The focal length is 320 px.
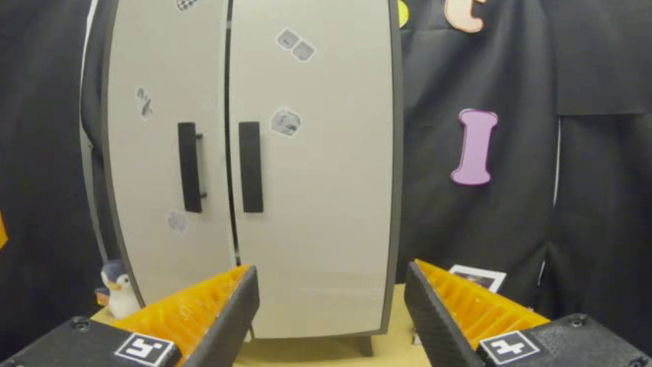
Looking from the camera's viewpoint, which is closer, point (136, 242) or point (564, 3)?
point (136, 242)

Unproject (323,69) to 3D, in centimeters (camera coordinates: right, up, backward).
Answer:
(-0.4, 18.9, -43.7)

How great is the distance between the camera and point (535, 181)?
1021 millimetres

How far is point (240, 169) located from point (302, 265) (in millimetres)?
212

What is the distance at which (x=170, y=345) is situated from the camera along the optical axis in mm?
74

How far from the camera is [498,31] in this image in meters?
0.928

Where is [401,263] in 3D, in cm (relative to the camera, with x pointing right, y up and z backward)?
(28.7, -35.5, -115.2)

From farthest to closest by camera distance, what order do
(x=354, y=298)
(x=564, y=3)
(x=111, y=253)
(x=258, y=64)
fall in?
(x=111, y=253) > (x=564, y=3) > (x=354, y=298) > (x=258, y=64)

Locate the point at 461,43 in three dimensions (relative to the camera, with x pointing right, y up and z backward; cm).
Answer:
(49.2, 55.3, -95.5)

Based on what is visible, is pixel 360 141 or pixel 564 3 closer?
pixel 360 141

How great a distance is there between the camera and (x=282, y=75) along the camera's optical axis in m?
0.431

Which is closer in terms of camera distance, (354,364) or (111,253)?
(354,364)

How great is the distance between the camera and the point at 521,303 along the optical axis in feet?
3.796

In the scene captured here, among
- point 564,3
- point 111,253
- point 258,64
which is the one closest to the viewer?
point 258,64

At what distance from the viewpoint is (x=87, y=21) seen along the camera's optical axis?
2.562ft

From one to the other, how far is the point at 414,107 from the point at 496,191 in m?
0.480

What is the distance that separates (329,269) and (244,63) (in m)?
0.403

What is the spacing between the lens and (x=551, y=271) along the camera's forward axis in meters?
1.032

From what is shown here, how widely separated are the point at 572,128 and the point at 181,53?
1206mm

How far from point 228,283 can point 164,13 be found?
0.501 meters

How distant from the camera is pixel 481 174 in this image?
1.059 meters

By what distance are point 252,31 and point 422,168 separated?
832 mm

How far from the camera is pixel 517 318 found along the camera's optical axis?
8.7cm
